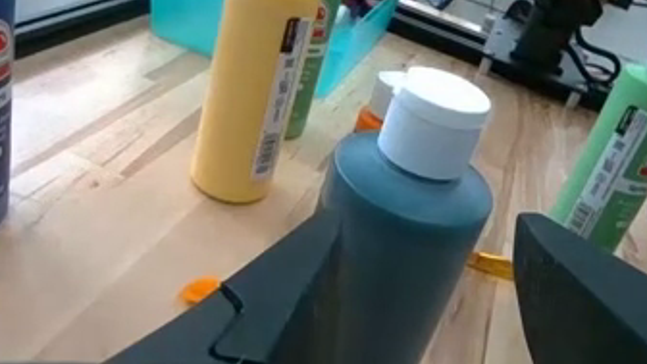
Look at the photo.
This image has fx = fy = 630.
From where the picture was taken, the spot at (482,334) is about 0.356m away.
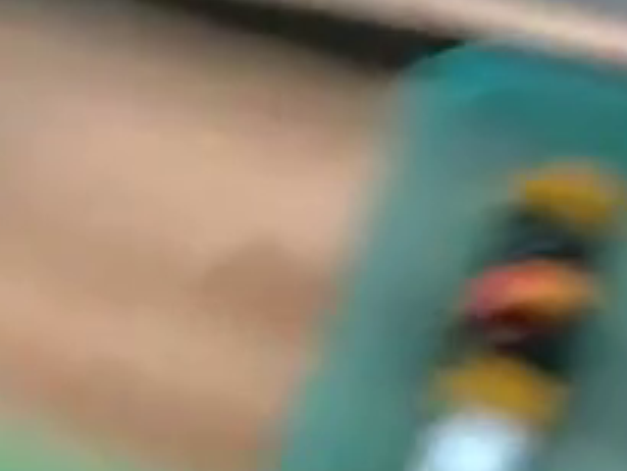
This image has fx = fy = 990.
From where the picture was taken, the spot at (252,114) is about 0.359m away.
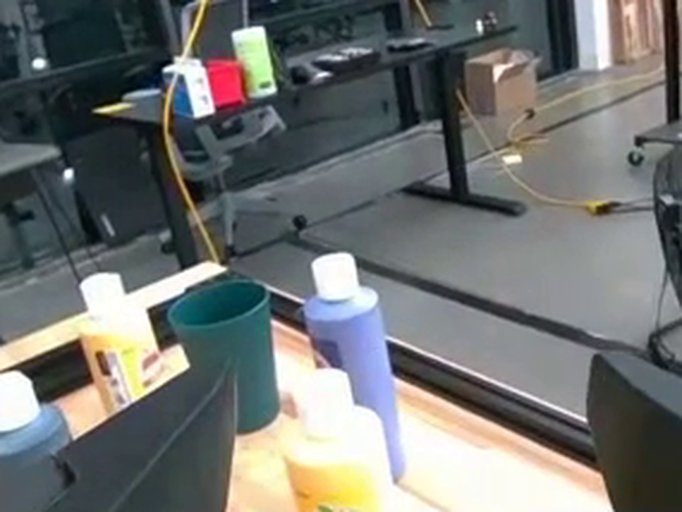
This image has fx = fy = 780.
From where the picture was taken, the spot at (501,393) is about 0.596m away.
